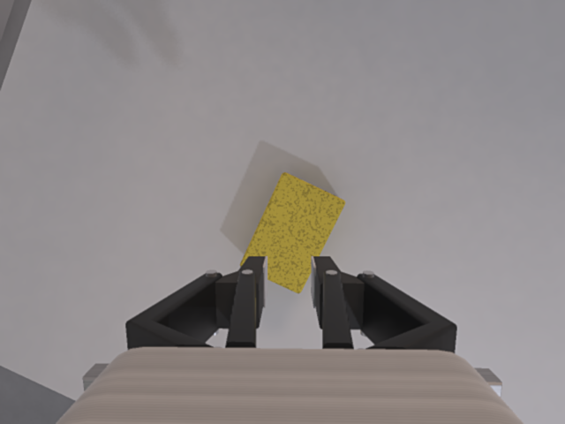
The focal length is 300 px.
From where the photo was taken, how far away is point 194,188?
1.055 ft

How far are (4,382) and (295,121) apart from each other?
5.969ft

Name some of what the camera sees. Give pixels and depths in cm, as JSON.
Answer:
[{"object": "sponge", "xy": [294, 230], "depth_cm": 28.6}]

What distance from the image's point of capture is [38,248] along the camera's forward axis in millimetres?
336

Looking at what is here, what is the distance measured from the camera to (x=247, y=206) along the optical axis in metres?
0.322

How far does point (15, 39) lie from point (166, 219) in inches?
54.63

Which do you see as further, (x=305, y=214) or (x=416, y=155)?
(x=416, y=155)

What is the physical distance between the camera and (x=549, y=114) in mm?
300

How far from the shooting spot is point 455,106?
30.3 centimetres

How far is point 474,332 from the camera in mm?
331

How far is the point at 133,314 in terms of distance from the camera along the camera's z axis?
1.121ft

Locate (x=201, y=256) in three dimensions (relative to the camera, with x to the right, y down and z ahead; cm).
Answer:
(-8.8, 4.8, 33.1)

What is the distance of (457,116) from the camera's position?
11.95 inches

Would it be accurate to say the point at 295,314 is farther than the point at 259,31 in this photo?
Yes

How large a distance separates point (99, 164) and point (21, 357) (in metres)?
0.246

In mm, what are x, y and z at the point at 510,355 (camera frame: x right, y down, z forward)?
(249, 157, 333)

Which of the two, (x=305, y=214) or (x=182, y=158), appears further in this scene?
(x=182, y=158)

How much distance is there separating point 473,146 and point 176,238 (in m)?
0.322
